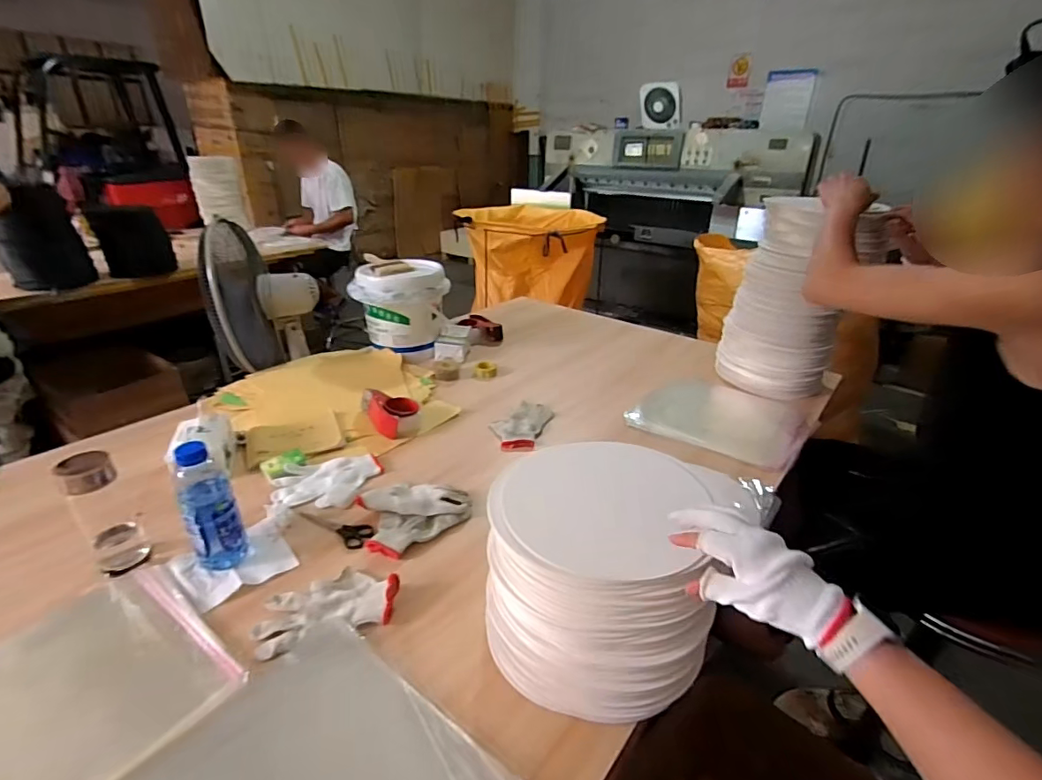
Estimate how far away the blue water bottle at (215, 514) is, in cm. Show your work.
Opposite edges: (188, 441), (227, 570)
True size ≈ 19.9 cm
Apparent size = √((227 - 188)² + (570 - 441)²) = 135 px
Focal length ≈ 500 px
Distance from the camera = focal length · true size / apparent size = 500 · 19.9 / 135 = 73.7 cm
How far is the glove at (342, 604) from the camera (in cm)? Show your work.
Opposite edges: (252, 632), (399, 586)
True size ≈ 21.5 cm
Apparent size = √((399 - 252)² + (632 - 586)²) = 154 px
Distance from the camera = focal length · true size / apparent size = 500 · 21.5 / 154 = 69.8 cm
